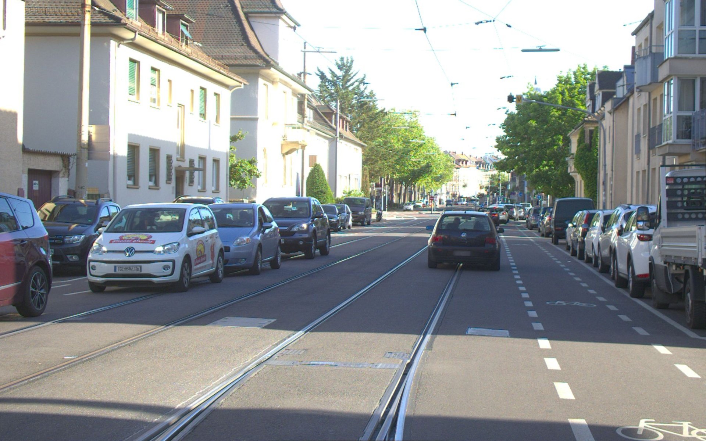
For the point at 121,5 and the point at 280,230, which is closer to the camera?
the point at 280,230

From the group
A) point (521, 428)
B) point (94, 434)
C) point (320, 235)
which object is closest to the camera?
point (94, 434)

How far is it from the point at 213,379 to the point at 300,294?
9.65 metres

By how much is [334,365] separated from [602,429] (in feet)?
11.7

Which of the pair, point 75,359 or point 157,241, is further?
point 157,241

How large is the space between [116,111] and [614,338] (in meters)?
27.4

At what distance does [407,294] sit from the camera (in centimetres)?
2110

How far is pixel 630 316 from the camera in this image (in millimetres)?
18284

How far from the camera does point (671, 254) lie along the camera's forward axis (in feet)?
63.0

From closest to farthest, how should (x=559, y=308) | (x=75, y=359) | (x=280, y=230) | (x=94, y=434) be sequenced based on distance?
1. (x=94, y=434)
2. (x=75, y=359)
3. (x=559, y=308)
4. (x=280, y=230)

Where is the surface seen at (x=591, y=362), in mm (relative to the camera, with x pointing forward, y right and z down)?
(12846, 2459, 1482)

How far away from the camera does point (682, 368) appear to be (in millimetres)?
12569

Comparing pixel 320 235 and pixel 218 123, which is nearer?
pixel 320 235

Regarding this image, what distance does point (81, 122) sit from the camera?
132 feet

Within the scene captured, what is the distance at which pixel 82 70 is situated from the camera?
40.1m

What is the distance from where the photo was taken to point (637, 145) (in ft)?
210

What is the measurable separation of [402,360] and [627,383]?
7.40ft

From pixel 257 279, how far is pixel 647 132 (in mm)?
34572

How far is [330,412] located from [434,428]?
0.83 m

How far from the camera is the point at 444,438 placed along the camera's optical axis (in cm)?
829

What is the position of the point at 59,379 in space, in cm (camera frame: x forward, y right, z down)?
(1053, -244, 136)

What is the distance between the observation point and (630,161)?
63929 mm

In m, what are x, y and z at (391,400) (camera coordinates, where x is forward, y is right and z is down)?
(9.94, 0.33, 1.45)
